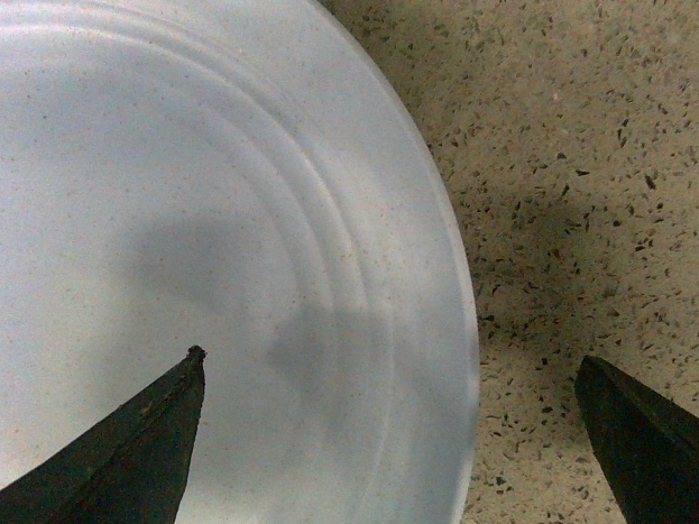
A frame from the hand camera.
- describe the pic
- A close-up from above of part of a pale, round-edged plate on a speckled brownish surface, with two dark gripper fingertips reaching in from the bottom corners.
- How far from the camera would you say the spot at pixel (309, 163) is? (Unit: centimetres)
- 11.3 centimetres
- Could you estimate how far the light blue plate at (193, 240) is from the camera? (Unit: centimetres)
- 11.9 centimetres
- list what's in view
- A pale plate, a speckled surface and two dark gripper fingers.
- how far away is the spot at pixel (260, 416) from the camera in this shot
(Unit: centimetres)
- 11.7 centimetres
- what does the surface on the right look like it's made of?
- Speckled stone or a stone-like composite.
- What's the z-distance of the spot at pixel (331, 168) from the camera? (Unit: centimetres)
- 11.0 centimetres
